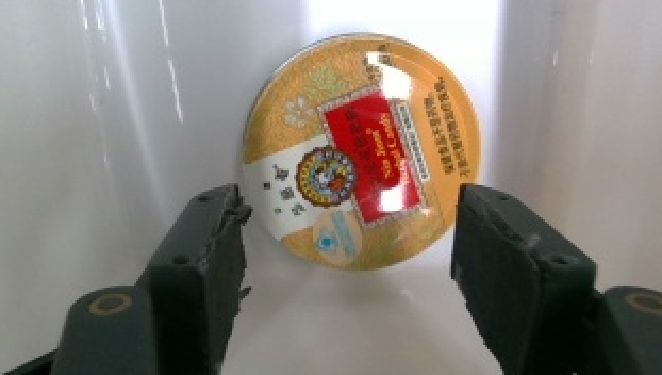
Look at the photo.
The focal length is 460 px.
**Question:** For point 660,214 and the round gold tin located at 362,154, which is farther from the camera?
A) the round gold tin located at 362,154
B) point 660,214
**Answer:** B)

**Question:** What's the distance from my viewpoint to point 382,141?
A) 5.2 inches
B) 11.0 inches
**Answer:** A)

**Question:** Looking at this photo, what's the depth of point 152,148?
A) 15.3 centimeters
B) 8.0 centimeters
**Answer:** A)

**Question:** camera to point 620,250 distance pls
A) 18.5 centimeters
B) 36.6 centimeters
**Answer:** A)

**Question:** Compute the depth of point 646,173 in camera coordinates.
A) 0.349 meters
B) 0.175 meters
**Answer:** B)

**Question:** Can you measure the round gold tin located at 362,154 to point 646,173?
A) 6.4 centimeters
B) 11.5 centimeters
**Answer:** B)

